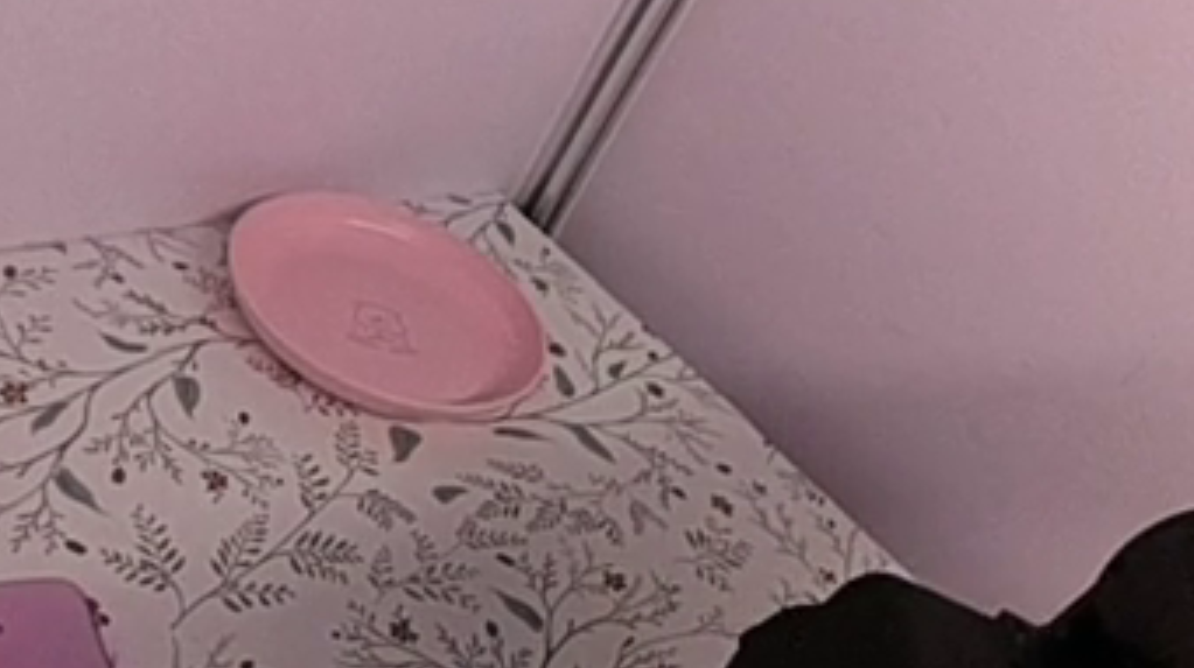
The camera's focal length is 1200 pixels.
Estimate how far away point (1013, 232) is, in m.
0.741
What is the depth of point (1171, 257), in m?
0.691
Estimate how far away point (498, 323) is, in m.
0.724
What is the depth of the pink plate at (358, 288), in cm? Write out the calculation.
True size ~ 19.5 cm
Opposite edges: (232, 233), (533, 383)
Size in the image = sqrt((533 - 232)**2 + (383 - 233)**2) = 336 px
Distance = focal length * true size / size in the image = 1200 * 19.5 / 336 = 69.6 cm
